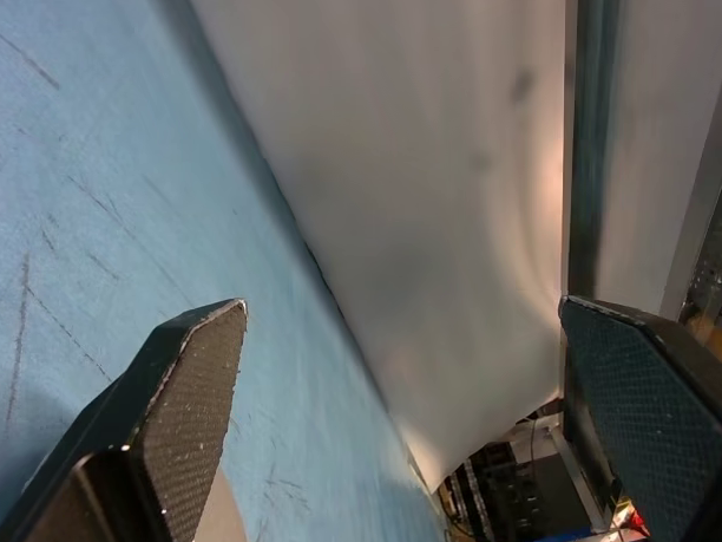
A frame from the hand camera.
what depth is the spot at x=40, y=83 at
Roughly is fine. 9 inches
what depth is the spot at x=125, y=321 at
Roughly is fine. 9 inches
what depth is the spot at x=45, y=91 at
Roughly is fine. 9 inches
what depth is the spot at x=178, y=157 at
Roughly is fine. 14 inches
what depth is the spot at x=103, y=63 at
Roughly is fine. 11 inches
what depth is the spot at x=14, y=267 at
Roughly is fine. 7 inches
